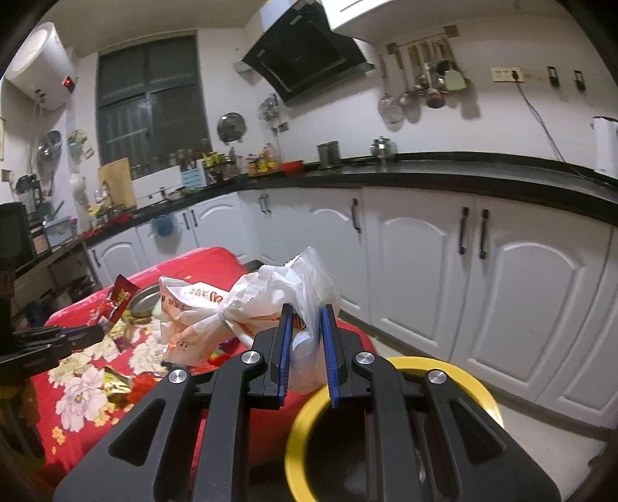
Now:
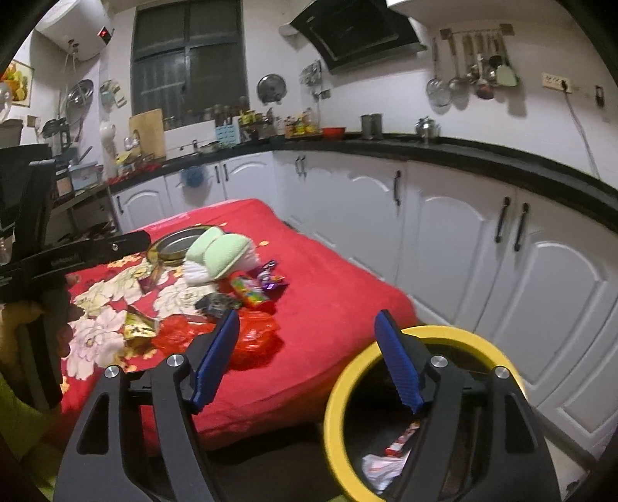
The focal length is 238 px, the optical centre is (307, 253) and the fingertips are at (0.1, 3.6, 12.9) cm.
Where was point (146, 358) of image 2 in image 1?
[126, 411]
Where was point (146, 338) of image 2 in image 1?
[123, 394]
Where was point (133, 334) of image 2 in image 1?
[112, 391]
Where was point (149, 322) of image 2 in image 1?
[124, 379]
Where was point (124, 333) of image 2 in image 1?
[105, 390]
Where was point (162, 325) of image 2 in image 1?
[134, 383]
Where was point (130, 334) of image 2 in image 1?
[110, 391]
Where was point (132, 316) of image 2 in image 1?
[109, 375]
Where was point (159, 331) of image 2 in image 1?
[132, 388]
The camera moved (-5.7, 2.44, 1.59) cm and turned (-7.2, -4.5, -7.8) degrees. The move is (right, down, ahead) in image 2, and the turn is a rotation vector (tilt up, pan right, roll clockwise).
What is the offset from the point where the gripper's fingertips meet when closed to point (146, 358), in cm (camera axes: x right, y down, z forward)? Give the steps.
Match in image 1: (126, 411)
Lens distortion: too large to triangulate
Estimated depth ≈ 23.0 cm
Right of the camera ≈ -20.5 cm
Down from the camera ≈ 13.4 cm
From the fingertips = (right, down, depth) - fingertips = (-20.5, 13.4, 23.0) - (0.1, 3.6, 12.9) = (-20.6, 9.8, 10.1) cm
Between the fingers? no
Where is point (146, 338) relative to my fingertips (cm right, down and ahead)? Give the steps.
Match in image 1: (123, 394)
Lens distortion: too large to triangulate
Estimated depth ≈ 23.6 cm
Right of the camera ≈ -20.4 cm
Down from the camera ≈ 10.7 cm
From the fingertips = (right, down, depth) - fingertips = (-20.4, 10.7, 23.6) - (0.1, 3.6, 12.9) = (-20.5, 7.1, 10.7) cm
Between the fingers? no
